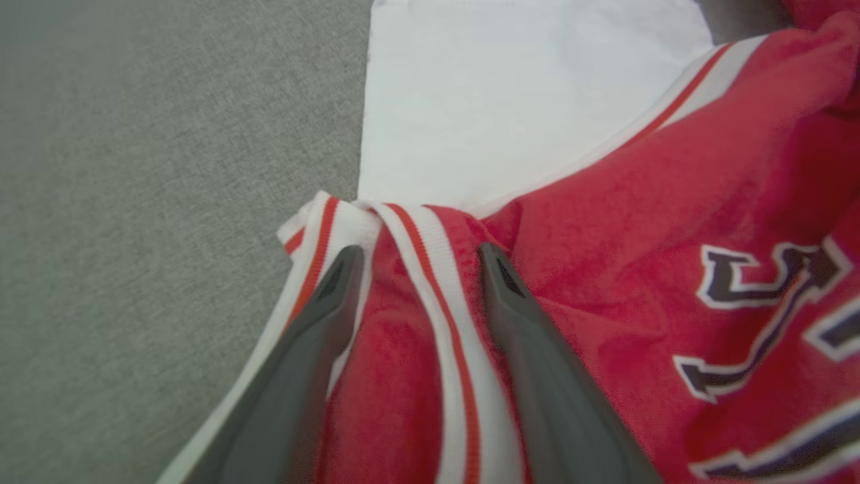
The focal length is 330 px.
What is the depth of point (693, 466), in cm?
7.7
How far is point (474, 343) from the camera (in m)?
0.088
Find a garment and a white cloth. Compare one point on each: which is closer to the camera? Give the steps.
Garment: pixel (682, 249), depth: about 9.4 cm
White cloth: pixel (512, 79), depth: about 12.4 cm
Depths: 9.4 < 12.4
Closer: garment
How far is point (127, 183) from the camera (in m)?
0.118
